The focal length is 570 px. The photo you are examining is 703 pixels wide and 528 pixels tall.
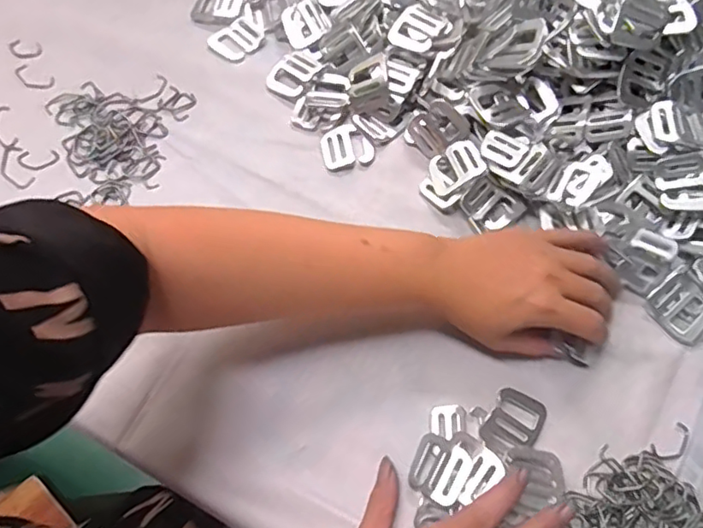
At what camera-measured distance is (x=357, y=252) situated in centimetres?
37.4

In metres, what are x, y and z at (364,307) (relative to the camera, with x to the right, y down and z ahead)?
(0.010, 0.030, 0.394)

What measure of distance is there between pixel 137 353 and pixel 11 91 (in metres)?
0.29

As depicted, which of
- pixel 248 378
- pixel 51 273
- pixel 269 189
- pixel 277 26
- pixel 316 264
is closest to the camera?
pixel 51 273

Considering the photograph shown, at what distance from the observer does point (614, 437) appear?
399mm

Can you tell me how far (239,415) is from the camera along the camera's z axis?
41.5 centimetres

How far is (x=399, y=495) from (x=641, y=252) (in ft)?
0.86

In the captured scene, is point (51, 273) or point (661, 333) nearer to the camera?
point (51, 273)

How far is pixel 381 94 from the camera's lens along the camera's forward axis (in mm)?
503

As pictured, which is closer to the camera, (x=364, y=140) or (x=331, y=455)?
(x=331, y=455)

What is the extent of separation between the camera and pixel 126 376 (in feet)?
1.41

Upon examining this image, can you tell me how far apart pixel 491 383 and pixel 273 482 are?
170mm

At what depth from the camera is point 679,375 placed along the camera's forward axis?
41.4cm

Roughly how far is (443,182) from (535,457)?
225mm

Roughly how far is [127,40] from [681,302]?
536 mm

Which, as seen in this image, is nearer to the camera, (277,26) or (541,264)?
(541,264)

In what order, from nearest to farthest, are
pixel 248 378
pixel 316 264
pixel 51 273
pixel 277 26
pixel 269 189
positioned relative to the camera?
pixel 51 273 < pixel 316 264 < pixel 248 378 < pixel 269 189 < pixel 277 26

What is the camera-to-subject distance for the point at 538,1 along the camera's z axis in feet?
1.57

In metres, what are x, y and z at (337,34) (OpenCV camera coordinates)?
(-0.012, -0.210, 0.531)

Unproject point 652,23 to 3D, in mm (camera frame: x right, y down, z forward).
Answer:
(231, -185, 431)

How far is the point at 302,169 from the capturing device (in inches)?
19.40

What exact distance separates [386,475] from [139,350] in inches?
7.93

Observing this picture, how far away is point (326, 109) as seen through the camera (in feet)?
1.69
